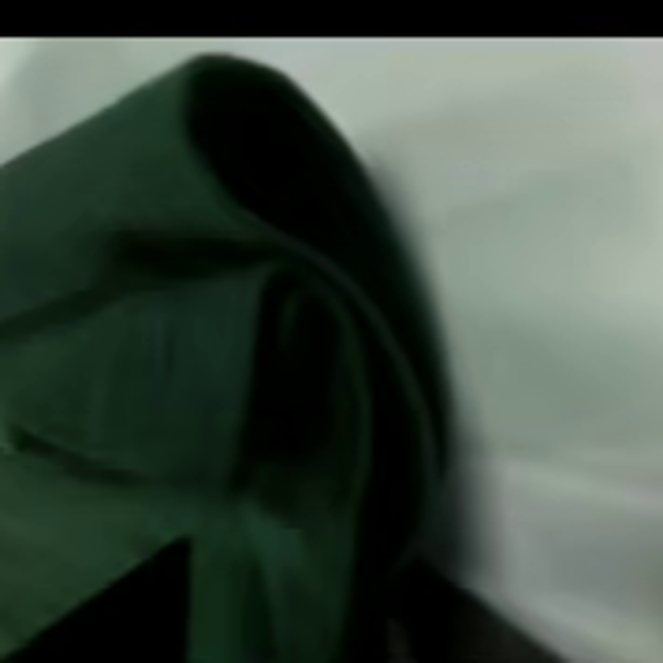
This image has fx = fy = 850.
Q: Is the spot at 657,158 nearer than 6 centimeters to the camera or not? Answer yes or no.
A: No.
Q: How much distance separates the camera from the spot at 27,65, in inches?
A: 7.1 inches.
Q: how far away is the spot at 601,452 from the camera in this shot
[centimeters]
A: 13.6 centimeters.
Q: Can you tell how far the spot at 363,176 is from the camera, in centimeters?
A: 14.0 centimeters.
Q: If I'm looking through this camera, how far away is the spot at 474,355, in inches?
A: 5.6 inches.
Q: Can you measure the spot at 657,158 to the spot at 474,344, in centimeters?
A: 4.1 centimeters.
